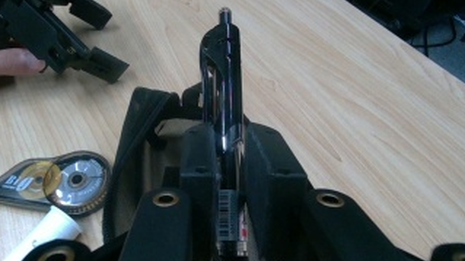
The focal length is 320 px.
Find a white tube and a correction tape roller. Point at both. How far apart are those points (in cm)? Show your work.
White tube: pixel (57, 228), depth ≈ 19.4 cm
Correction tape roller: pixel (61, 181), depth ≈ 22.7 cm
Difference in the image plane ≈ 2.7 cm
Depth difference = 22.7 − 19.4 = 3.3 cm
Total distance = √(difference in the image plane² + depth difference²) = √(2.7² + 3.3²) = 4.3 cm
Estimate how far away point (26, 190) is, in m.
0.221
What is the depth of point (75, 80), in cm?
31.0
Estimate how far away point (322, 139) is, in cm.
27.7
